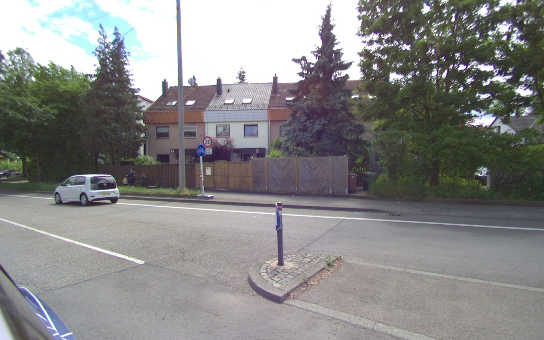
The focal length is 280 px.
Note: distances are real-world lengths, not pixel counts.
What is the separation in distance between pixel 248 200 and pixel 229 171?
13.6 ft

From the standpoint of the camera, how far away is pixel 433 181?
13341 mm

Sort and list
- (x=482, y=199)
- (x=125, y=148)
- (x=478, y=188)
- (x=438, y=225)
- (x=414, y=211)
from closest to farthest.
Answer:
(x=438, y=225)
(x=414, y=211)
(x=482, y=199)
(x=478, y=188)
(x=125, y=148)

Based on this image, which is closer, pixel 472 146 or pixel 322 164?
pixel 472 146

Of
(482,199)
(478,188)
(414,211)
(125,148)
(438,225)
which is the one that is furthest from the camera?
(125,148)

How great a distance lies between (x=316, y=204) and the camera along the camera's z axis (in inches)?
453

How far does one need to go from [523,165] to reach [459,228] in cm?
571

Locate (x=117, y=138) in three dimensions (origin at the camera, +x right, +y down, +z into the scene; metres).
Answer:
(-13.64, -2.68, 25.70)

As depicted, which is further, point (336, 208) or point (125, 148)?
point (125, 148)

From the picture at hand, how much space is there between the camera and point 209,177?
18059 millimetres

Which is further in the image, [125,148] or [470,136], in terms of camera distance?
[125,148]

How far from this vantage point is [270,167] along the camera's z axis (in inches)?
613

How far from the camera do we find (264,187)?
15.8m

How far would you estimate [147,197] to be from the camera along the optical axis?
16.2 meters

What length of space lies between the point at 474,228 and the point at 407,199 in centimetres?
469

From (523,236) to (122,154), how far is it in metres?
26.1

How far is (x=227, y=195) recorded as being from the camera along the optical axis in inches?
630

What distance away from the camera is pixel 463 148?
34.4 ft

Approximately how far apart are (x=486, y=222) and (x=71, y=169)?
33241 millimetres

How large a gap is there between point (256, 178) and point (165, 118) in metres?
15.5

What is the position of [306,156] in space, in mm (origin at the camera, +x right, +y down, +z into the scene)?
(2076, -656, 15016)

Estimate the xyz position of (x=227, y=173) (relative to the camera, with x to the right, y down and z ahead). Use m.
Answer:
(-2.47, 0.26, 17.27)

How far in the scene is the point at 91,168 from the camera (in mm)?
26582
